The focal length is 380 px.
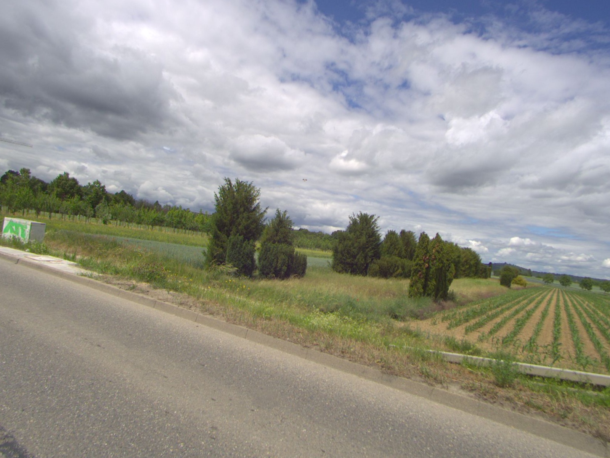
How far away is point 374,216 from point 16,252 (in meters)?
28.6

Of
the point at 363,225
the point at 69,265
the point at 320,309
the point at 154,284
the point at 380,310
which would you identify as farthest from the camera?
the point at 363,225

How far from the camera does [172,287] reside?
746 cm

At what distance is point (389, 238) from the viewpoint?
4050 centimetres

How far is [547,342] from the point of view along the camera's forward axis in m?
16.3

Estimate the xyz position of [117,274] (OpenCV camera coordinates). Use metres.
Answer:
(-4.21, 0.97, 8.35)

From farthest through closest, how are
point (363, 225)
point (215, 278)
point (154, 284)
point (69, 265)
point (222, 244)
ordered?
point (363, 225) > point (222, 244) > point (215, 278) > point (69, 265) > point (154, 284)

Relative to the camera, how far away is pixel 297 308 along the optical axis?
46.0 feet

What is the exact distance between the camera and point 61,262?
9265mm

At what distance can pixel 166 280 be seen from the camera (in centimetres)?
785

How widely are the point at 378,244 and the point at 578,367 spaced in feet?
82.7

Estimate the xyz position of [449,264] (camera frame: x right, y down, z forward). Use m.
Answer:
(9.96, 2.38, 26.14)

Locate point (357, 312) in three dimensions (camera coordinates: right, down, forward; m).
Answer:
(1.81, 2.75, 12.93)

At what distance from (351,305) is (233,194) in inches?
383

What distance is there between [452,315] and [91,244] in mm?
19711

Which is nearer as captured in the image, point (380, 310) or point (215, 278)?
point (380, 310)

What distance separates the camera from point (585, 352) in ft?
49.2

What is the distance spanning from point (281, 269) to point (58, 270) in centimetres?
1327

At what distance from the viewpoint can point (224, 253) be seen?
66.1 feet

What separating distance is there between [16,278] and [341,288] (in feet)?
46.2

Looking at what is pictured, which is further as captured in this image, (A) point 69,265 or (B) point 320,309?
(B) point 320,309

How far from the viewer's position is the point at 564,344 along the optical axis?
16.3 meters

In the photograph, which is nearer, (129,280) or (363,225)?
(129,280)
